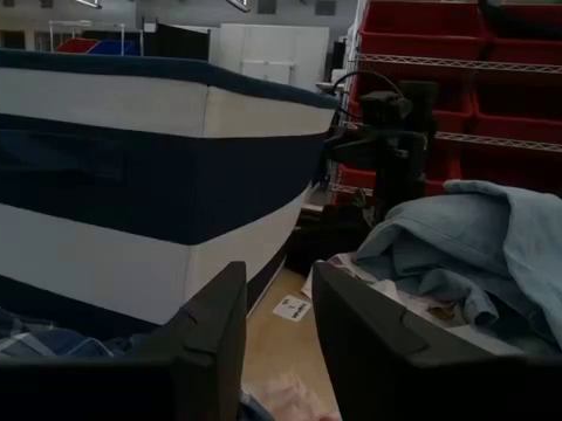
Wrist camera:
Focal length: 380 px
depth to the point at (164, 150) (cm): 20
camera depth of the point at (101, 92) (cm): 20
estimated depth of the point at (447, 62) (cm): 190
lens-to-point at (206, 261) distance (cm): 24
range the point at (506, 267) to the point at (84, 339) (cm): 44
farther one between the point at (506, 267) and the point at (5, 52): point at (506, 267)
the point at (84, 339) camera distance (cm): 21
